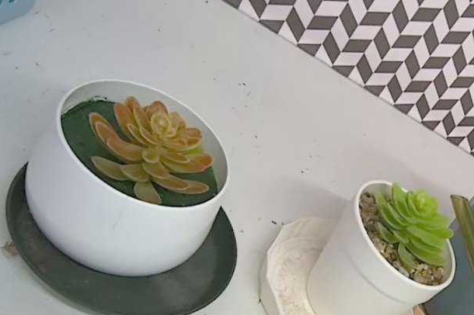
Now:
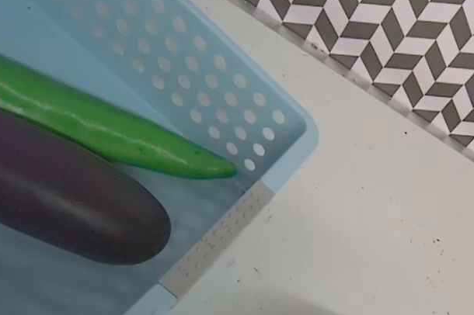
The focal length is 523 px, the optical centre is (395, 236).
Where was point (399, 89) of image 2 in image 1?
out of view
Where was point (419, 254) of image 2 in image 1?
[227, 91]
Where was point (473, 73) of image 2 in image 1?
out of view
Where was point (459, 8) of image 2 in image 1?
out of view
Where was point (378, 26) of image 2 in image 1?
out of view
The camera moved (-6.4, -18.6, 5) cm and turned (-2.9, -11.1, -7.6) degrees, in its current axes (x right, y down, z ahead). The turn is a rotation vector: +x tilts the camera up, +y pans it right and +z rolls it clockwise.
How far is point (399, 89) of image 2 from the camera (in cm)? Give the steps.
In image 1: out of view, so can't triangulate
Estimated depth ~ 54.2 cm
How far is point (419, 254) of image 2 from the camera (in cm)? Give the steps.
In image 1: (227, 91)
Lens distortion: small, but non-square pixels can throw off triangulation
Estimated depth ~ 46.5 cm
